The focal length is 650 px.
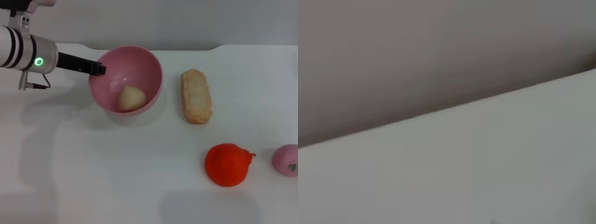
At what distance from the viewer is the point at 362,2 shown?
0.329m

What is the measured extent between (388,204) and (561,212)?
0.099m

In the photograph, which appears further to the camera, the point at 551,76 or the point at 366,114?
the point at 551,76

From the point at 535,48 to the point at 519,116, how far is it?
0.207 feet

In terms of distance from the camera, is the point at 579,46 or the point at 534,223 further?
the point at 579,46

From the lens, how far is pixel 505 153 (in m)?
0.393

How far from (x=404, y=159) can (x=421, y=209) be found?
34mm

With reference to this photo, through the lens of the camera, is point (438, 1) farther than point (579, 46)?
No

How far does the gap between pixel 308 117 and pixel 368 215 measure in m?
0.076

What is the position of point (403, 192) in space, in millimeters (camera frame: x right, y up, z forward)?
(-24, -44, 349)

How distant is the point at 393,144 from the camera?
372 millimetres

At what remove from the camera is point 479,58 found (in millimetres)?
427

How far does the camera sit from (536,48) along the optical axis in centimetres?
45.8

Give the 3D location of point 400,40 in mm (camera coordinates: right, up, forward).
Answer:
(-27, 41, 369)

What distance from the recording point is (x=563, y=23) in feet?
1.488

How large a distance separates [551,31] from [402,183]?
167 mm

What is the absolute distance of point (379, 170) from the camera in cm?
35.6

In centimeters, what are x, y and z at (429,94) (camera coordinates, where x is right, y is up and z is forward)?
(-1.2, 1.2, 42.5)

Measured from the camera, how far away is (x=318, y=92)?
363 mm

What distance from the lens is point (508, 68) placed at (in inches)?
17.99

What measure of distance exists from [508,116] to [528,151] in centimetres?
2.8
